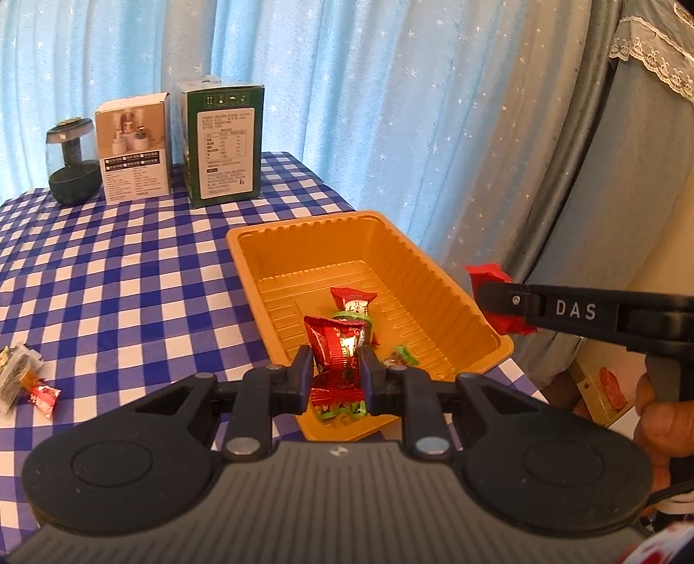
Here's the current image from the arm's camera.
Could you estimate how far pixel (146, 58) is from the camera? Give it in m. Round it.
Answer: Pixel (146, 58) sits about 0.61 m away.
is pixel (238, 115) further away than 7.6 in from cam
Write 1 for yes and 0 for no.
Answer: 1
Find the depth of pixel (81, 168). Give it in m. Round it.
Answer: It's roughly 0.47 m from the lens.
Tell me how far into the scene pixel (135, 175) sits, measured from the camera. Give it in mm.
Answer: 493 mm or so.
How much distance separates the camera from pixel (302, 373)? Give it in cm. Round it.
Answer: Close to 11 cm.
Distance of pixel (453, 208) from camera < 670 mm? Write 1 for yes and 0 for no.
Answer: 0
